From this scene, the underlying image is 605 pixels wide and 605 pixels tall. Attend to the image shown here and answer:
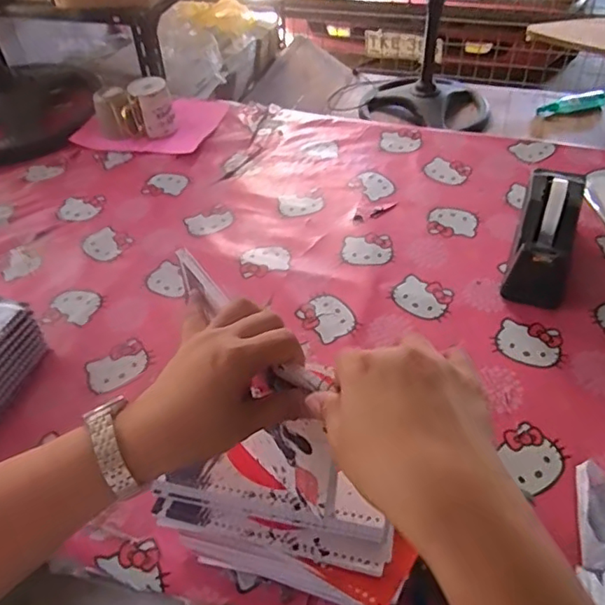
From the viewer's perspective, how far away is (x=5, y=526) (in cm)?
33.6

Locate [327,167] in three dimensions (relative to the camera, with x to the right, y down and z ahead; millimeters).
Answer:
(46, -250, 1031)

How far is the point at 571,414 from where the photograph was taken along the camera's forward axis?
65.3cm

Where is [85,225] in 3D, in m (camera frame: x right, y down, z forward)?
(-0.367, -0.130, 0.944)

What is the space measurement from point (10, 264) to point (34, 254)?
3.7 centimetres

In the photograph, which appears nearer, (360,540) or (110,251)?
(360,540)

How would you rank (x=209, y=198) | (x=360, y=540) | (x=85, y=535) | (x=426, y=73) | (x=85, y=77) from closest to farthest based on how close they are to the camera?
(x=360, y=540), (x=85, y=535), (x=209, y=198), (x=85, y=77), (x=426, y=73)

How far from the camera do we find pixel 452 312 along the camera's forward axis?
77.3 cm

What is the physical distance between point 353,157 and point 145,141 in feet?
1.351

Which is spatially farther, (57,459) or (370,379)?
(57,459)

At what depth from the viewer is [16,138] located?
1.099 metres

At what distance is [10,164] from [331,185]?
622 mm

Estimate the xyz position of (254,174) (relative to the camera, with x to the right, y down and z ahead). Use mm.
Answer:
(-88, -234, 1026)

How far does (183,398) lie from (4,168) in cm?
93.6

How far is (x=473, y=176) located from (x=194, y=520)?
2.480ft

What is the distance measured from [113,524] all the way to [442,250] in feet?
1.916

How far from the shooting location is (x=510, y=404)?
66.8 cm

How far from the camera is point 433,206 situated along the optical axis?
0.927 metres

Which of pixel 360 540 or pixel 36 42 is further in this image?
pixel 36 42

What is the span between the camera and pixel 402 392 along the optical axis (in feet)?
0.876

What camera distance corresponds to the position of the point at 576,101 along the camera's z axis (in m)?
1.731

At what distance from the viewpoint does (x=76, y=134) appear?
3.636ft

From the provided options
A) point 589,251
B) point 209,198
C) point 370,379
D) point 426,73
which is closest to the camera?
point 370,379
